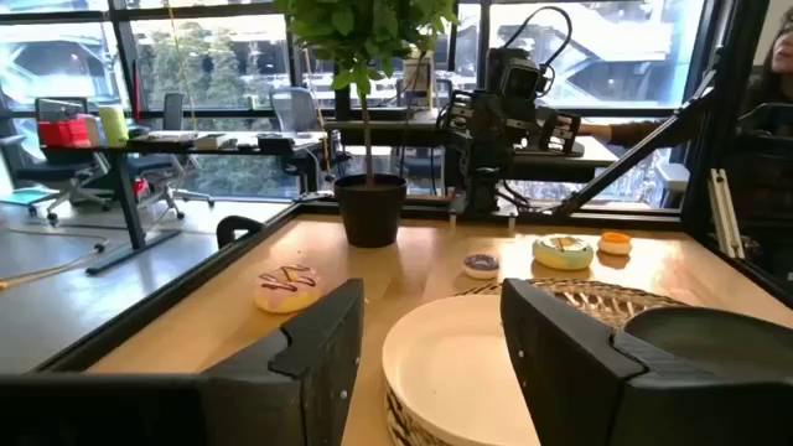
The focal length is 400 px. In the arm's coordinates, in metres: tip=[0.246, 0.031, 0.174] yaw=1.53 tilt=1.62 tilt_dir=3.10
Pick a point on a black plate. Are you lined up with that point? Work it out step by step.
Black plate: at (739, 346)
Spot straight below the gripper: below the picture
Offset right in the picture ~ 0.286 m
Offset up in the picture ~ 0.202 m
Picture right, in the arm's axes = (cos(yaw), sin(yaw)) = (cos(1.53), sin(1.53)) = (0.041, 0.999)
Picture up, in the arm's axes = (-sin(yaw), cos(yaw)) = (-0.999, 0.041)
Move = offset right * picture right + offset up * picture up = 0.286 * (0.041, 0.999) + 0.202 * (-0.999, 0.041) = (-0.190, 0.294) m
Goal = tip + move = (0.246, 0.031) + (-0.190, 0.294) = (0.056, 0.325) m
Length of the move = sqrt((-0.190)**2 + 0.294**2) = 0.350 m
Lined up (within 0.02 m)? 0.350 >= 0.02, so no
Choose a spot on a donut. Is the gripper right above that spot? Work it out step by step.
Donut: at (288, 285)
Spot straight below the gripper: below the picture
Offset right in the picture ~ -0.132 m
Offset up in the picture ~ 0.301 m
Picture right, in the arm's axes = (cos(yaw), sin(yaw)) = (cos(1.53), sin(1.53)) = (0.041, 0.999)
Picture up, in the arm's axes = (-sin(yaw), cos(yaw)) = (-0.999, 0.041)
Move = offset right * picture right + offset up * picture up = -0.132 * (0.041, 0.999) + 0.301 * (-0.999, 0.041) = (-0.306, -0.120) m
Goal = tip + move = (0.246, 0.031) + (-0.306, -0.120) = (-0.060, -0.089) m
Length of the move = sqrt((-0.306)**2 + (-0.120)**2) = 0.329 m
Lined up (within 0.02 m)? 0.329 >= 0.02, so no
